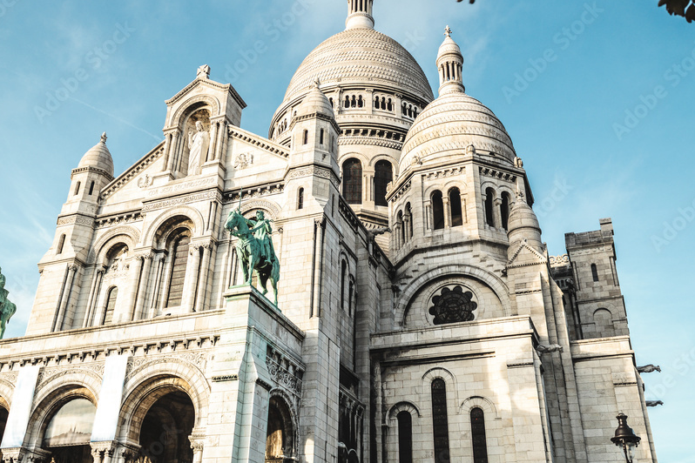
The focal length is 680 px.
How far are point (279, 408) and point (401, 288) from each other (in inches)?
515

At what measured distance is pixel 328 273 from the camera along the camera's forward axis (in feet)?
84.8

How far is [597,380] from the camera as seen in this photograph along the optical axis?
28772 mm

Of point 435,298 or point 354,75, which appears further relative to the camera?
point 354,75

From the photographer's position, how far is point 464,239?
33.9m

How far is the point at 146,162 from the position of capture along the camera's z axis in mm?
32307

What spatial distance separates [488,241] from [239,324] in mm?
16904

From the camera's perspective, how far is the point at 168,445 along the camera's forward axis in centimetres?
2477

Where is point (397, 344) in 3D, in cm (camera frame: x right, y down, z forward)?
(209, 472, 2859)

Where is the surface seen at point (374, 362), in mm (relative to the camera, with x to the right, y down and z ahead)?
(1146, 5524, 28765)

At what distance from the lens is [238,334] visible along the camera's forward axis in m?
20.3

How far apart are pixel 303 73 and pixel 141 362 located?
3726 centimetres

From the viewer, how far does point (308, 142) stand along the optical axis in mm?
28559

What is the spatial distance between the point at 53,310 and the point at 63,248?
10.3 ft

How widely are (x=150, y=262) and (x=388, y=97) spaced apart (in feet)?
88.4

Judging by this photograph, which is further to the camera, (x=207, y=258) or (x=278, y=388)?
(x=207, y=258)

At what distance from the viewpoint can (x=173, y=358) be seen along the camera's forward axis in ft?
70.1

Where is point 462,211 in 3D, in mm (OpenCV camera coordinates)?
(5912, -1059, 35110)

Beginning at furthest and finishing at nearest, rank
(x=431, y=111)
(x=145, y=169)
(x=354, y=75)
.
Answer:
(x=354, y=75), (x=431, y=111), (x=145, y=169)

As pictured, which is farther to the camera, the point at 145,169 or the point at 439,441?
the point at 145,169

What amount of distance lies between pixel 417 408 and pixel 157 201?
14.4 m

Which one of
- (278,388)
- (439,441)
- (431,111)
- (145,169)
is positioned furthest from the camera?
(431,111)

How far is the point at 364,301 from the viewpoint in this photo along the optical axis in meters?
30.3
